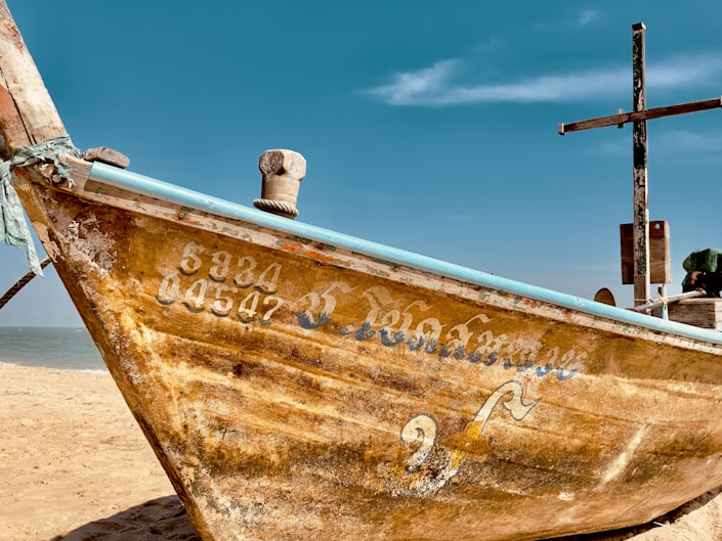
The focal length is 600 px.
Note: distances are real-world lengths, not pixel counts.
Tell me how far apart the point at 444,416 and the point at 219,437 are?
100 centimetres

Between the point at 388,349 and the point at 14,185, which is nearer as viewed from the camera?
the point at 14,185

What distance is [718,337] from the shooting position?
3.25 meters

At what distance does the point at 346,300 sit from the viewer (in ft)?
8.15

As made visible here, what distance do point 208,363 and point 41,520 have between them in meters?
3.27

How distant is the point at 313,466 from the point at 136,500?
10.3 feet

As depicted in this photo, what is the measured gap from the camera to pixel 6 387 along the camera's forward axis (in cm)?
1246

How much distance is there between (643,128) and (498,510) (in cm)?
409

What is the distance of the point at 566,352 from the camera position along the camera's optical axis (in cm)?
286

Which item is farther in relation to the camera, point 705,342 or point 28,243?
point 705,342

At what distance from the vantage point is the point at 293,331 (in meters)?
2.50

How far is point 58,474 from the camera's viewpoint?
19.4 feet

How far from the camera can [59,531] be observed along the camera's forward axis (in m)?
4.46

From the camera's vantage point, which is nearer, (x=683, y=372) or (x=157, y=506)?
(x=683, y=372)

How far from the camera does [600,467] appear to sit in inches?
125

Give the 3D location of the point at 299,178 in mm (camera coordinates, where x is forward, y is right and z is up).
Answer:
(2801, -281, 422)

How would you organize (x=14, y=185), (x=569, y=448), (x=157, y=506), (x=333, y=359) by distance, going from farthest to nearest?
(x=157, y=506) → (x=569, y=448) → (x=333, y=359) → (x=14, y=185)

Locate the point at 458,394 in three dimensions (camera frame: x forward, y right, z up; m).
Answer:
(2.72, 0.45, -0.57)

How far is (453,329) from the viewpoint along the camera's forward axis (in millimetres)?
2637

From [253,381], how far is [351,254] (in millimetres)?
682

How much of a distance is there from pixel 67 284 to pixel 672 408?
312 cm

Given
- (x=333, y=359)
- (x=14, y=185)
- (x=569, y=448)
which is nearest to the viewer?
(x=14, y=185)

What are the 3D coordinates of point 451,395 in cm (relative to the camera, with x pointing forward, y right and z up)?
(271, 41, -57)
